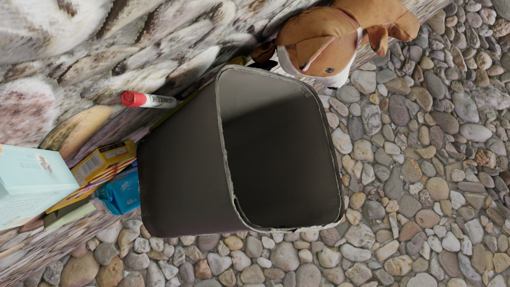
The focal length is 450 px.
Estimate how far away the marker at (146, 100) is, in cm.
51.8
